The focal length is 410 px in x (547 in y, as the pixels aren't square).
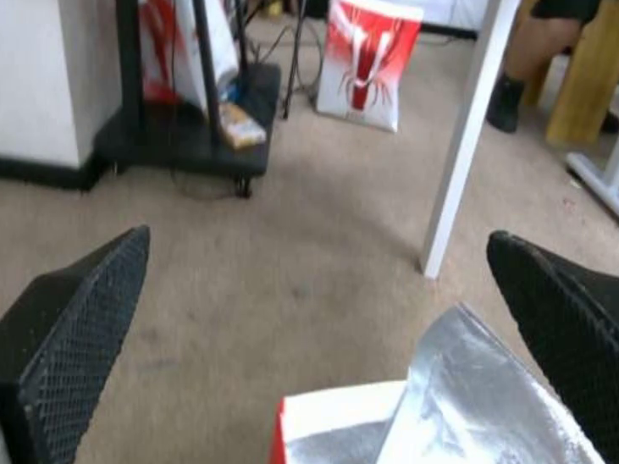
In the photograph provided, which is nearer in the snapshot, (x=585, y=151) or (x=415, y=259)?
(x=415, y=259)

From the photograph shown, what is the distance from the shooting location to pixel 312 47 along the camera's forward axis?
200.1 cm

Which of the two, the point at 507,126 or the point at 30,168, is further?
the point at 507,126

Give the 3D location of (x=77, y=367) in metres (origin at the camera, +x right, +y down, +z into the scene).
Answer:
(-0.043, 0.019, 0.073)

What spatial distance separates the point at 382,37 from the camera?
1.361 metres

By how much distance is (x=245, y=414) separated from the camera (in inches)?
23.48

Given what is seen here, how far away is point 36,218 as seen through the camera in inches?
32.79

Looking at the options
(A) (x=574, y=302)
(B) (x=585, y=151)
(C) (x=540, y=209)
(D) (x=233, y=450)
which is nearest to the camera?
(A) (x=574, y=302)

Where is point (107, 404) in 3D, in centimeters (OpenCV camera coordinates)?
(-29.0, 18.6, 57.0)

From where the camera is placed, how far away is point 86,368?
3.01 inches

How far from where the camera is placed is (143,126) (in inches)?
39.87

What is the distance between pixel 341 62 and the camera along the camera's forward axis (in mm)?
1410

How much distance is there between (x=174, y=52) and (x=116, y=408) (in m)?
0.690

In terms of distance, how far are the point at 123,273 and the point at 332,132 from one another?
1.327 m

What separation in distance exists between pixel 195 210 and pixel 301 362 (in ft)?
1.366

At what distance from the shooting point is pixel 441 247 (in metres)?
0.863

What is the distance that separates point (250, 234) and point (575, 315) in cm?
85.0

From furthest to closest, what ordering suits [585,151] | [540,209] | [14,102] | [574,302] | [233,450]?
[585,151], [540,209], [14,102], [233,450], [574,302]

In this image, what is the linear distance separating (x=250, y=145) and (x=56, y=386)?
996 millimetres

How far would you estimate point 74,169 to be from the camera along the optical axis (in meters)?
0.906

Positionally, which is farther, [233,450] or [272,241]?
[272,241]

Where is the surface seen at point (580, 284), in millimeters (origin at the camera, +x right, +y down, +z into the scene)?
(59, 9, 93)
